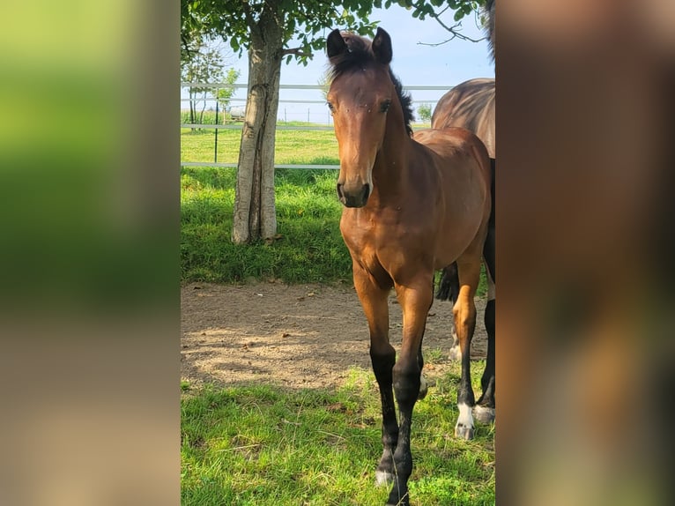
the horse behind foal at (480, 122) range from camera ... 424 cm
